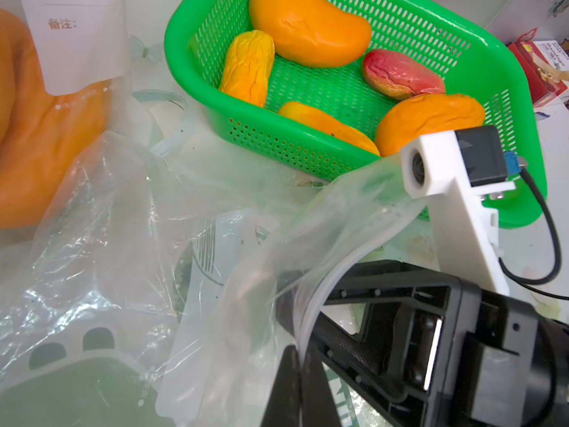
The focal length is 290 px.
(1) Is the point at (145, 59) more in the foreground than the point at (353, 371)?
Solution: Nope.
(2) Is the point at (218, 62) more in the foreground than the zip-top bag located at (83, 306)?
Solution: Nope.
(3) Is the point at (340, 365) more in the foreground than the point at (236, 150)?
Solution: Yep.
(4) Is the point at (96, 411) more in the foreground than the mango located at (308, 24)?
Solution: Yep.
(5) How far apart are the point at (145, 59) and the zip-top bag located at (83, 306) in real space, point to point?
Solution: 25.0 cm.
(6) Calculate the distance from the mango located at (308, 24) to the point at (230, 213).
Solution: 22.5 cm.
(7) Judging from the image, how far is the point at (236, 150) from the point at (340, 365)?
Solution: 23.4 cm.
